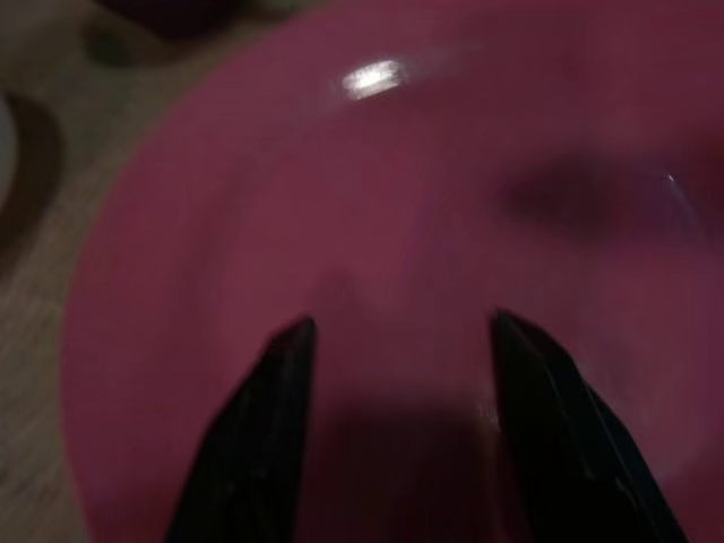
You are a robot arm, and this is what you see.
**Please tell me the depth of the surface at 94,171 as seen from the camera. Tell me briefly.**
183 mm or so.

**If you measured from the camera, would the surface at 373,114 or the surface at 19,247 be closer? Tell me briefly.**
The surface at 373,114 is closer to the camera.

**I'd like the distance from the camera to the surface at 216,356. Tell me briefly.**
Somewhere near 122 mm.

